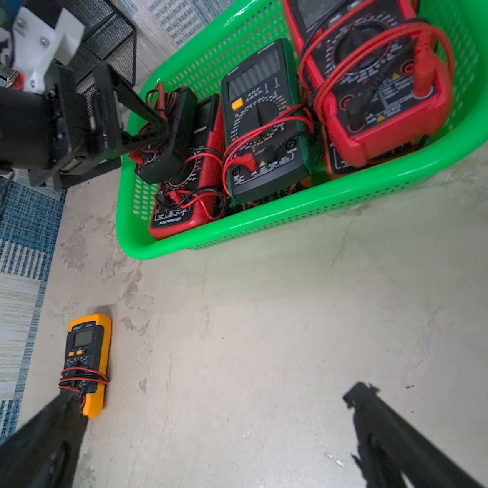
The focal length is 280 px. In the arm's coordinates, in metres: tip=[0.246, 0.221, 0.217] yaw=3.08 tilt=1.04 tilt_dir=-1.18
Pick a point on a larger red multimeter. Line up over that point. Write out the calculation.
Larger red multimeter: at (383, 100)
Going straight down, the gripper lands at: (356, 394)
Gap right in the image ≈ 0.074 m
Gap up in the image ≈ 0.175 m
Image right, in the arm's axes = (cos(yaw), sin(yaw)) = (cos(3.08), sin(3.08)) = (-0.998, 0.062)
Image up, in the arm's axes = (-sin(yaw), cos(yaw)) = (-0.062, -0.998)
Move = gap right × image right + gap up × image up = 0.074 × (-0.998, 0.062) + 0.175 × (-0.062, -0.998) = (-0.085, -0.170) m
Goal = tip + move = (0.246, 0.221) + (-0.085, -0.170) = (0.161, 0.051) m
Distance to move = √((-0.085)² + (-0.170)²) = 0.190 m
Already lined up (within 0.02 m)? 0.190 ≥ 0.02, so no
